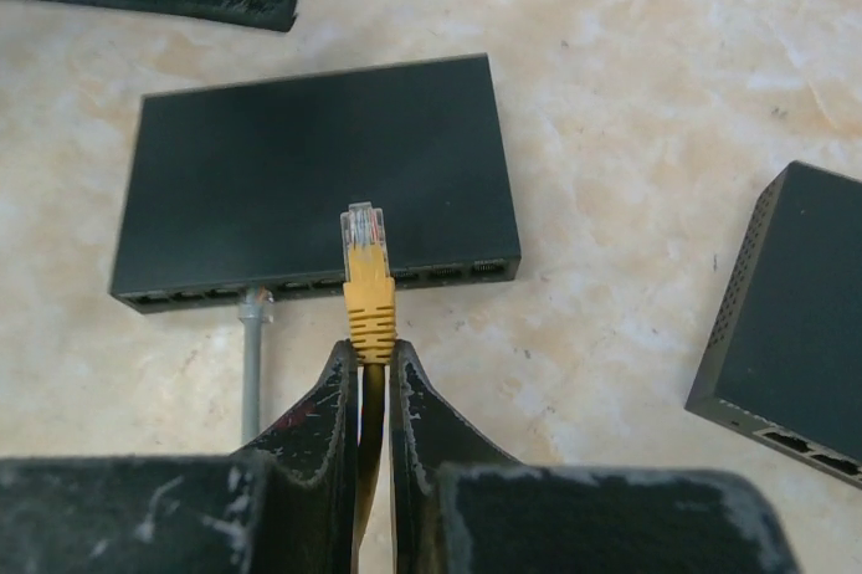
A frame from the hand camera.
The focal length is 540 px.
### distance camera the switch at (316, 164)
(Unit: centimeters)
about 22.0 cm

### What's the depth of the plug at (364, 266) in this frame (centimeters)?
about 14.5 cm

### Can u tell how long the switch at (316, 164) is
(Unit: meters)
about 0.156 m

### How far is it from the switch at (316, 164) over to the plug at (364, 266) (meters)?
about 0.090 m

